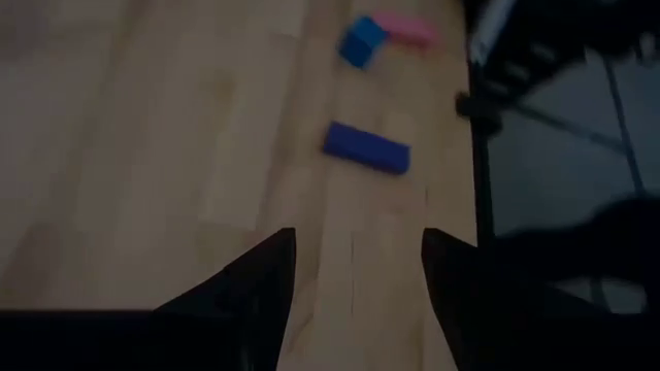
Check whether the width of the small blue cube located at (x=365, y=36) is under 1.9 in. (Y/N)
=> Y.
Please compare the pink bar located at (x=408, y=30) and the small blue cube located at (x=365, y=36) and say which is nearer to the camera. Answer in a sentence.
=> Comparing the pink bar located at (x=408, y=30) and the small blue cube located at (x=365, y=36), the smaller distance from the camera belongs to the small blue cube.
